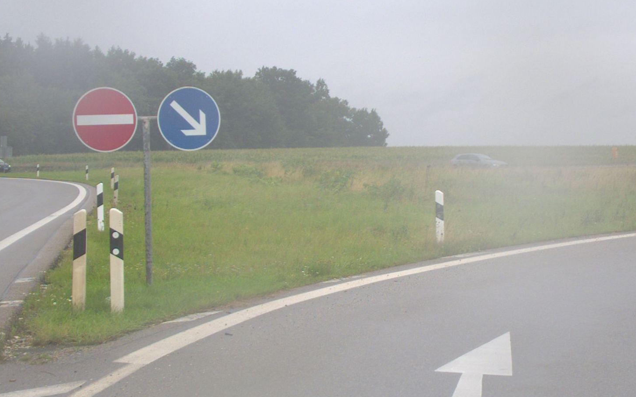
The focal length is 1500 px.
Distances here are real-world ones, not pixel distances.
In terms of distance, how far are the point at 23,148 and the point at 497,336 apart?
6401 mm

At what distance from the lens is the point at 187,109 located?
57.7 ft

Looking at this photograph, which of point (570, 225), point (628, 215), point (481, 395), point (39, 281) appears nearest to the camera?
point (481, 395)

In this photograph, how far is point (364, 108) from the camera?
1766 cm

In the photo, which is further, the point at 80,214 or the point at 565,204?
the point at 565,204

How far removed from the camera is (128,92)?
17405 mm

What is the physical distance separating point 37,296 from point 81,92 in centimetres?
238

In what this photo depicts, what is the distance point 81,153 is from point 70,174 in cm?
27

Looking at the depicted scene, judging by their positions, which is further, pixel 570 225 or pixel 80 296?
pixel 570 225

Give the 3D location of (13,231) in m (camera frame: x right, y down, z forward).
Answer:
(-3.48, 0.37, 17.24)

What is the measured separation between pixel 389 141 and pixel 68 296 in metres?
4.09

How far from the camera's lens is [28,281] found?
17.3 meters

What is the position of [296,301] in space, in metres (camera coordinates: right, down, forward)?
(-0.23, 1.11, 16.25)

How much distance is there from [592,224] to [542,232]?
3387 millimetres

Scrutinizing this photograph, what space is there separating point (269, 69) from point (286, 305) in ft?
10.6

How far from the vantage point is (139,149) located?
17.5 metres

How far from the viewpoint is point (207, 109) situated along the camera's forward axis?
1767 cm

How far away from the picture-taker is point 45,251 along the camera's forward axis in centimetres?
1730

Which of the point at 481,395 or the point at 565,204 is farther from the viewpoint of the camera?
the point at 565,204

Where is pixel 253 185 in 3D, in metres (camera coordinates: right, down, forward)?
(-0.75, -0.16, 17.61)

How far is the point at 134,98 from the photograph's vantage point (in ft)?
57.2

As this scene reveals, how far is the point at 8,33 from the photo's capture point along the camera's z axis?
1717cm

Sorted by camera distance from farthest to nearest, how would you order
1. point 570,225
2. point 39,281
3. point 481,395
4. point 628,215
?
point 628,215
point 570,225
point 39,281
point 481,395
